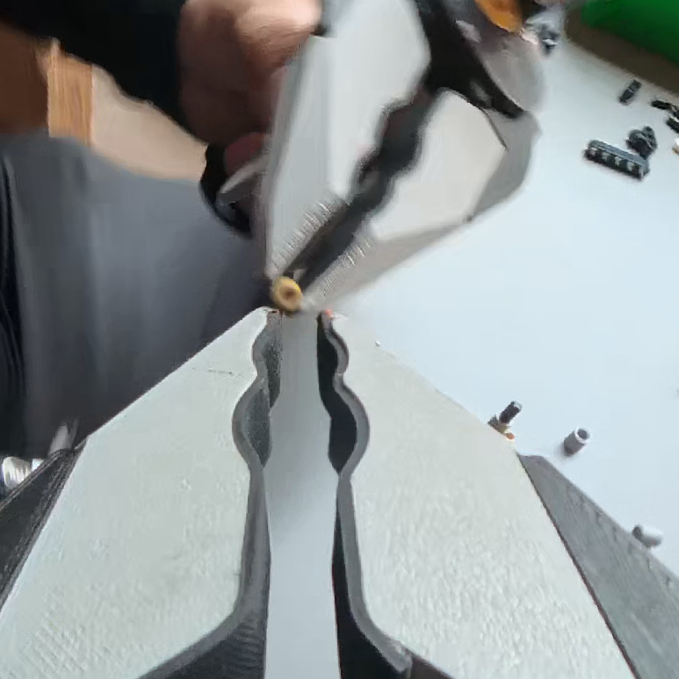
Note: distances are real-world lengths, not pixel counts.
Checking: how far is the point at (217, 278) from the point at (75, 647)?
39.4 cm.

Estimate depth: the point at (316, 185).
16.1 cm.

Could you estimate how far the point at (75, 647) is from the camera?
6.6 cm.

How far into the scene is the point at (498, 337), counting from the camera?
31.5 cm.

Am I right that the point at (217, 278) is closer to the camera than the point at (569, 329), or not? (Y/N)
N.

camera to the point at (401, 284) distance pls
31.8 cm.

